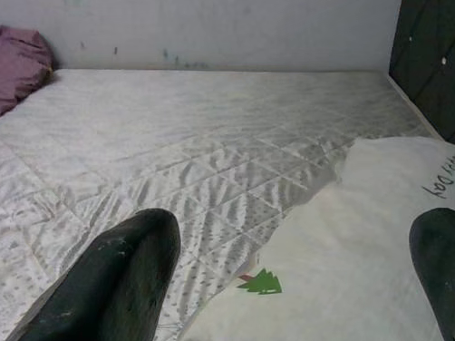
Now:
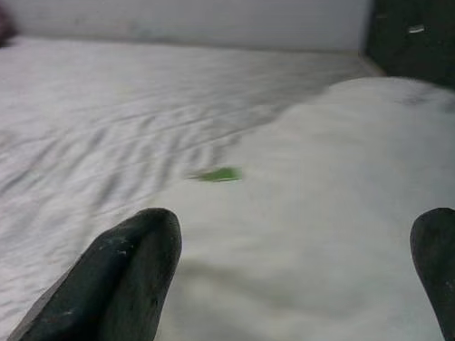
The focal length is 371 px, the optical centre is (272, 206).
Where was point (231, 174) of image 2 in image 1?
[274, 283]
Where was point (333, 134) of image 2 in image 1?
[363, 238]
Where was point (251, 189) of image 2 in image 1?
[292, 304]
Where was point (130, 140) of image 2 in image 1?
[173, 193]
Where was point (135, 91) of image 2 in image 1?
[173, 132]
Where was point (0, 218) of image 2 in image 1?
hidden
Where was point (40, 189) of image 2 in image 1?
hidden
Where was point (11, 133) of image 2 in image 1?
[69, 189]
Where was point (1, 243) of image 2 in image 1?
hidden
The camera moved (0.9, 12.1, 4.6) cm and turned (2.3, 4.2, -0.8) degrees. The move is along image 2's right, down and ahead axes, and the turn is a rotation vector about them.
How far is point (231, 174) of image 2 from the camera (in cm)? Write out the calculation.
In image 1: (274, 283)
Lens distortion: small
Without the rotation = (274, 283) rotated by (-2.3, -4.2, 0.8) degrees = (245, 299)
Disparity in y = 299 − 174 = 125 px
Pixels from centre = 299 − 206 = 93 px
Depth = (focal length × move down − pixels from centre × move ahead) / disparity = (371 × 12.1 − 93 × 4.6) / 125 = (4489.1 − 427.8) / 125 = 4061.3 / 125 = 32.5 cm
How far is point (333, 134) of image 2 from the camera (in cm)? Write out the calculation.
In image 1: (363, 238)
Lens distortion: small
Without the rotation = (363, 238) rotated by (-2.3, -4.2, 0.8) degrees = (334, 254)
Disparity in y = 254 − 134 = 120 px
Pixels from centre = 254 − 206 = 48 px
Depth = (focal length × move down − pixels from centre × move ahead) / disparity = (371 × 12.1 − 48 × 4.6) / 120 = (4489.1 − 220.8) / 120 = 4268.3 / 120 = 35.6 cm
